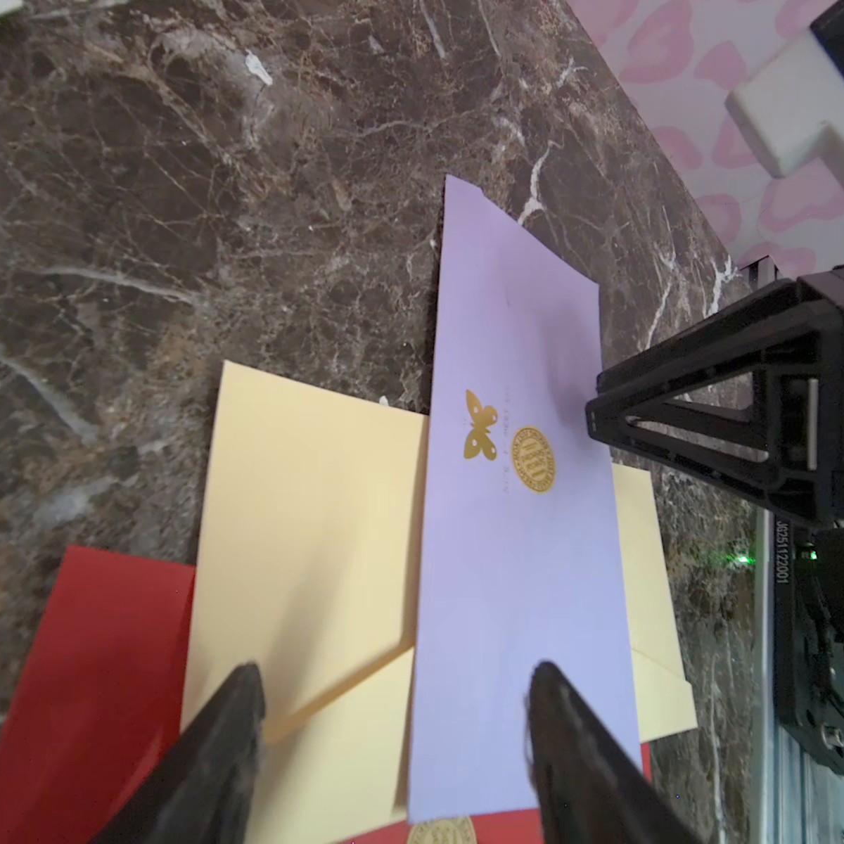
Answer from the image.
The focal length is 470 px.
1. Does a forward translation of 3.5 cm carry the gripper's fingertips past the point level with the cream envelope at (315, 497)? Return JSON.
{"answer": false}
2. To place the cream envelope at (315, 497) at the purple envelope at (519, 571), which direction across the image would it travel, left or right? Return JSON.
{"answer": "right"}
3. Quick one: is the gripper right or left of the red envelope at (104, 659) in the frame? Return JSON.
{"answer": "right"}
4. Can you tell me whether the round gold seal is more than 7 cm from the gripper's fingertips in a straight line? Return JSON.
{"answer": true}
5. In terms of distance from the camera, is the red envelope at (104, 659) closer or farther than the round gold seal? Return JSON.
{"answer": "closer"}
